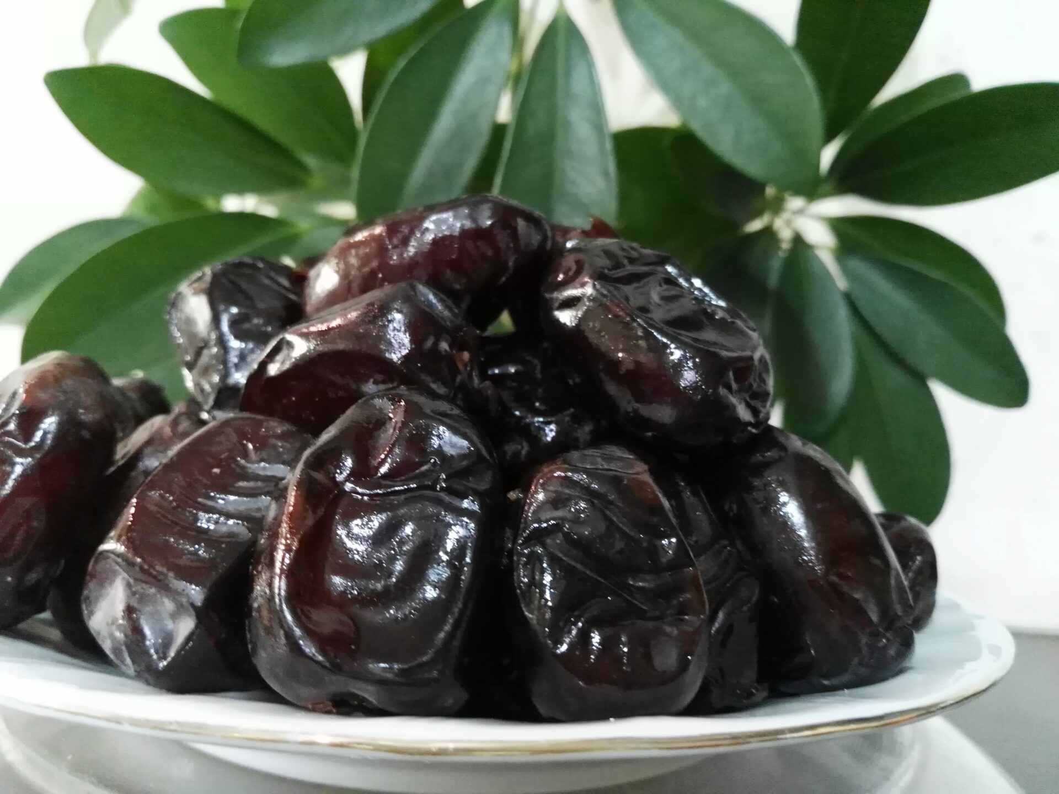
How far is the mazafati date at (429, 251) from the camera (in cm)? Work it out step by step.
Edges: (313, 265), (536, 283)
Actual size: about 3.5 cm
Size in the image = sqrt((536 - 313)^2 + (283 - 265)^2) = 224 px
Focal length: about 860 px
Distance = focal length * actual size / size in the image = 860 * 3.5 / 224 = 13.4 cm
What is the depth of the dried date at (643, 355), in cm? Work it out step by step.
Edges: (553, 261), (763, 428)
Actual size: about 3.9 cm
Size in the image = sqrt((763 - 553)^2 + (428 - 261)^2) = 268 px
Distance = focal length * actual size / size in the image = 860 * 3.9 / 268 = 12.5 cm
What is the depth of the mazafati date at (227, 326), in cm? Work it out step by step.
Edges: (234, 258), (234, 409)
Actual size: about 2.6 cm
Size in the image = 409 - 258 = 151 px
Distance = focal length * actual size / size in the image = 860 * 2.6 / 151 = 14.8 cm
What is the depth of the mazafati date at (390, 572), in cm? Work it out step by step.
Edges: (392, 390), (392, 714)
Actual size: about 4.1 cm
Size in the image = 714 - 390 = 324 px
Distance = focal length * actual size / size in the image = 860 * 4.1 / 324 = 10.9 cm
